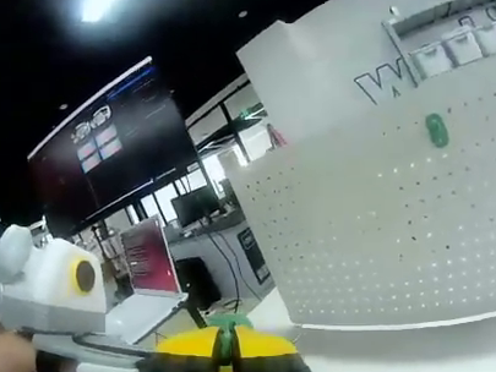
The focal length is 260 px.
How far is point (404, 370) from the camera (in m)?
0.255
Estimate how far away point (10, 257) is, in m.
0.125
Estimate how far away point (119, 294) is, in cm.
402.6
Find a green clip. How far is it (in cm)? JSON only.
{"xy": [440, 135], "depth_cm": 22.8}
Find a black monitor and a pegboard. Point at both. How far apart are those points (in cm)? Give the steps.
Black monitor: pixel (197, 204), depth ≈ 307.3 cm
Pegboard: pixel (385, 229), depth ≈ 32.4 cm
Gap in the image plane ≈ 53.5 cm
Depth gap = 307.3 - 32.4 = 274.9 cm
Distance = √(gap in the image plane² + depth gap²) = √(53.5² + 274.9²) = 280.1 cm
